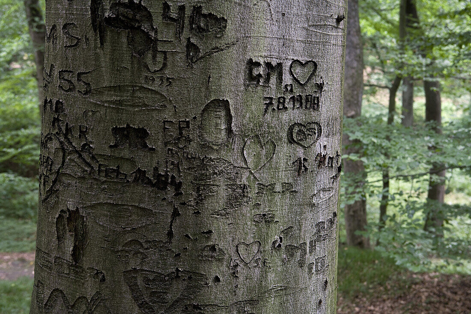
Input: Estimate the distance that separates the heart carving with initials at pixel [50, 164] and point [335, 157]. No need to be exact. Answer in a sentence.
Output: The heart carving with initials at pixel [50, 164] and point [335, 157] are 636 millimetres apart.
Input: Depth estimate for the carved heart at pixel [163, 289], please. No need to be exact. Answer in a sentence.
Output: From the viewpoint of this photo, the carved heart at pixel [163, 289] is 1107 millimetres away.
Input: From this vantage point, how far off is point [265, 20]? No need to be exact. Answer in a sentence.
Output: In this image, the depth of point [265, 20] is roughly 1109 millimetres.
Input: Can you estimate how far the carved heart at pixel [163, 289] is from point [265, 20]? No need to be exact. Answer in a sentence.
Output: Measured in 3D, the distance from point [265, 20] to the carved heart at pixel [163, 289] is 615 millimetres.
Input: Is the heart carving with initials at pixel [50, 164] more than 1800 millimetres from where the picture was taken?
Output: Nope
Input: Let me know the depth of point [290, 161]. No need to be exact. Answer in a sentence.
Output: Point [290, 161] is at a depth of 1134 millimetres.
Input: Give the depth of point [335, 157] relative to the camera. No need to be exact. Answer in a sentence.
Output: The camera sees point [335, 157] at a depth of 1184 millimetres.
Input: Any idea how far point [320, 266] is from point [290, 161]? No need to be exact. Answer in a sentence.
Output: The distance from point [320, 266] to point [290, 161] is 249 millimetres.
